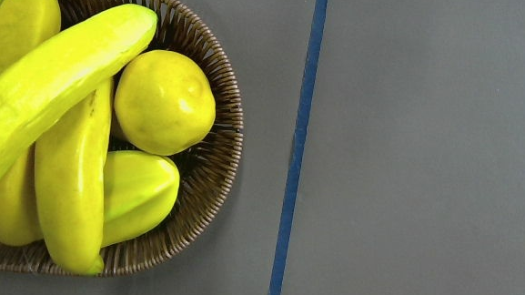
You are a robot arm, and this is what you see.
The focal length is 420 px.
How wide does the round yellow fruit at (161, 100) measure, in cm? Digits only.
7.0
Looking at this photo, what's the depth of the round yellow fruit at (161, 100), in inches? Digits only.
11.2
